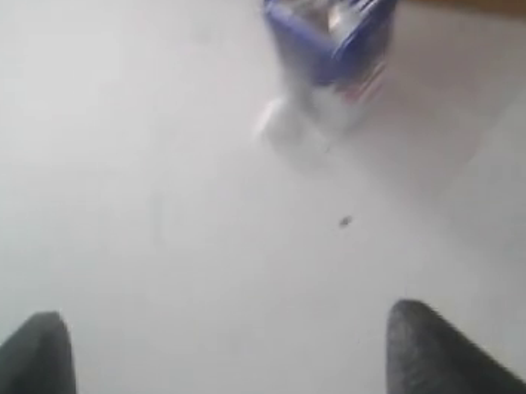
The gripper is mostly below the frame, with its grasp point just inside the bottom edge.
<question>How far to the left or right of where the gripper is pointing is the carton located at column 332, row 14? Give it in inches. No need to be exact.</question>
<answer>Should be 2 in right.</answer>
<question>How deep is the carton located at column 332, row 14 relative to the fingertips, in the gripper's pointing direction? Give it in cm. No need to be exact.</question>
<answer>Still 21 cm.</answer>
